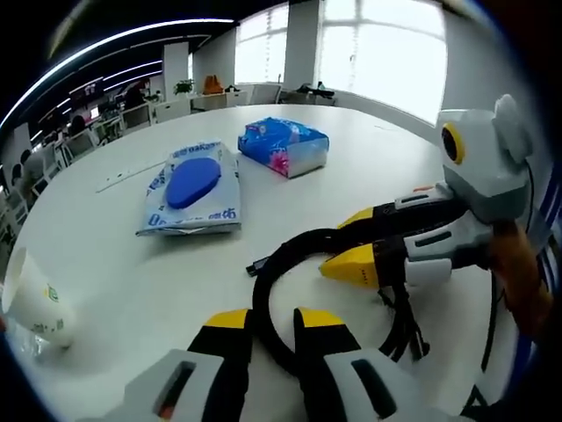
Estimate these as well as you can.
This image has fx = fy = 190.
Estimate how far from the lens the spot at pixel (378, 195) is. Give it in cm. Approx. 25.0 centimeters.
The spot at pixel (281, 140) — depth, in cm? Approx. 26.5 centimeters.
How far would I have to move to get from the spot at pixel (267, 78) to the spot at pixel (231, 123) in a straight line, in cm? Approx. 363.0 centimeters.
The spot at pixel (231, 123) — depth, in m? Approx. 0.516 meters.
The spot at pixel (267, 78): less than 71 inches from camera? No.
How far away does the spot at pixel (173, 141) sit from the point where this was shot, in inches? Approx. 15.8 inches.
